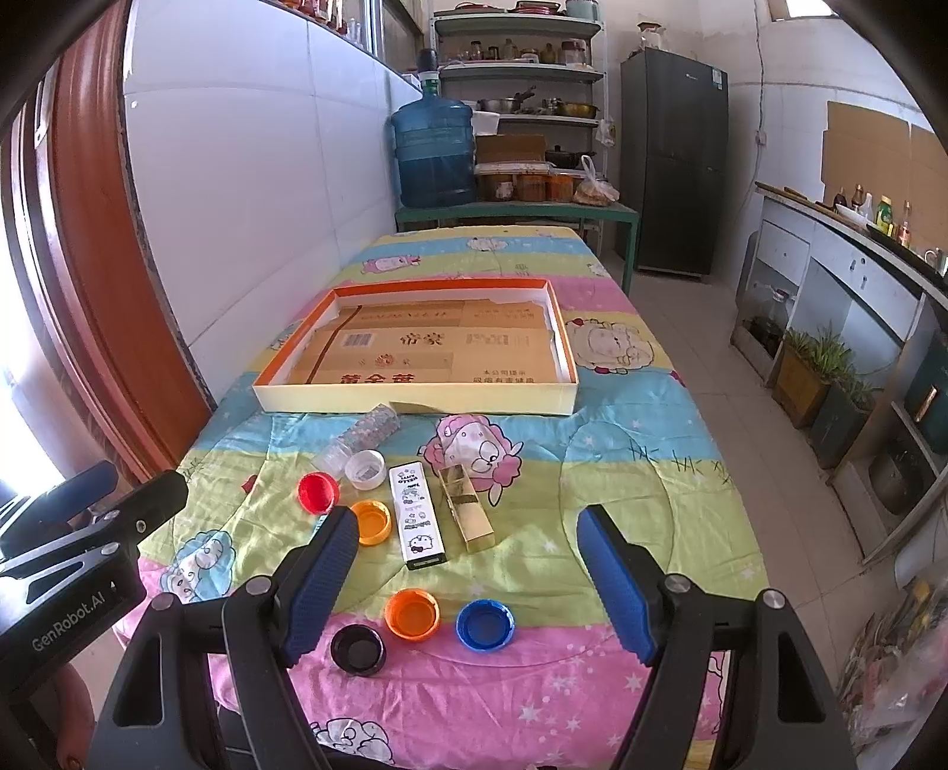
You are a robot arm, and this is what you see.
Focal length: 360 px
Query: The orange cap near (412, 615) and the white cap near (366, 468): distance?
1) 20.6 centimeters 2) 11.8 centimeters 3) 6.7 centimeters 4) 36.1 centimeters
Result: 2
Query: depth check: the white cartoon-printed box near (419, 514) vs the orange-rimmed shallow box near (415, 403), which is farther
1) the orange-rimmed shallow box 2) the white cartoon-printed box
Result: 1
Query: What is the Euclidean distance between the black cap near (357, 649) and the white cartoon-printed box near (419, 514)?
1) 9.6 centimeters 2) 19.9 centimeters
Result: 1
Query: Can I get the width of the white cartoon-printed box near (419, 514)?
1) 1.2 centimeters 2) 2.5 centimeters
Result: 2
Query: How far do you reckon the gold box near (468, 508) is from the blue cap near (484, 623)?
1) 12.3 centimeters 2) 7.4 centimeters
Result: 2
